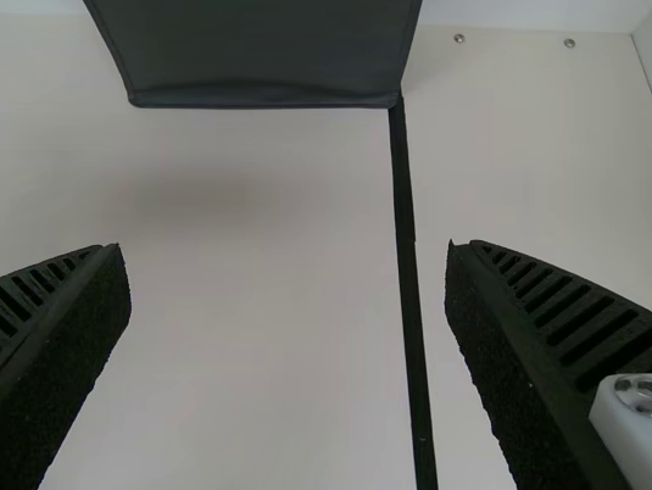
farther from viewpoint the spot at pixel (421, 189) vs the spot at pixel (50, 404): spot at pixel (421, 189)
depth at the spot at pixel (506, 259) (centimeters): 10.3
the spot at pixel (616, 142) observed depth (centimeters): 53.0
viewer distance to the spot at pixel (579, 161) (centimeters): 51.7
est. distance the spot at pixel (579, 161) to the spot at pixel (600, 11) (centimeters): 20.7
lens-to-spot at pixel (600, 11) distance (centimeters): 56.7
